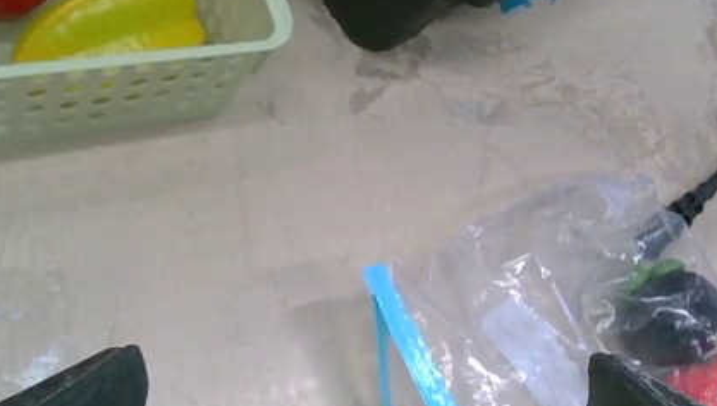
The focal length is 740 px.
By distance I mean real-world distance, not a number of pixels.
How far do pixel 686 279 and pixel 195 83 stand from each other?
0.321 meters

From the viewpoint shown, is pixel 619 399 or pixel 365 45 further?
pixel 365 45

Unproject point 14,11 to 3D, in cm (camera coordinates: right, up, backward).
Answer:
(-16.4, 9.1, -36.8)

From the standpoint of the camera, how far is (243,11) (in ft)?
1.272

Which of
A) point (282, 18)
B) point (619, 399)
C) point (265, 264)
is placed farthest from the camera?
point (265, 264)

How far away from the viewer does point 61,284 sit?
358 millimetres

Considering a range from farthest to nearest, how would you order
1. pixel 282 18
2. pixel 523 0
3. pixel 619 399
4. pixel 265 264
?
pixel 523 0 > pixel 265 264 > pixel 282 18 > pixel 619 399

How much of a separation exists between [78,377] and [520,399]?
358mm

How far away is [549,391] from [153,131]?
278mm

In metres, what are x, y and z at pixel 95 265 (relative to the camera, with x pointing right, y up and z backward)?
(-0.128, -0.031, -0.368)

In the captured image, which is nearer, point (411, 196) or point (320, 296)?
point (320, 296)

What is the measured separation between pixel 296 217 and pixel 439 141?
0.393ft

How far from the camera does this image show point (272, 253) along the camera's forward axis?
409mm

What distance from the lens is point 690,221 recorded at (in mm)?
551

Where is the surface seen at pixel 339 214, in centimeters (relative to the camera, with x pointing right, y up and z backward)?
(-1.0, -0.7, -43.7)

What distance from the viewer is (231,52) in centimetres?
34.8

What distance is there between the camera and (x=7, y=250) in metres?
0.354

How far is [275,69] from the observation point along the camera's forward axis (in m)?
0.457

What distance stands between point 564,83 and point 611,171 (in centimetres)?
7.6

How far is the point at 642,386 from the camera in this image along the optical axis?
0.114m

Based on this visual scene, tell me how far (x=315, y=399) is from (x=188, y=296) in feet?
0.278

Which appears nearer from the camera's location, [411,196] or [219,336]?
[219,336]

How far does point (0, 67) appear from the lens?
0.299 metres
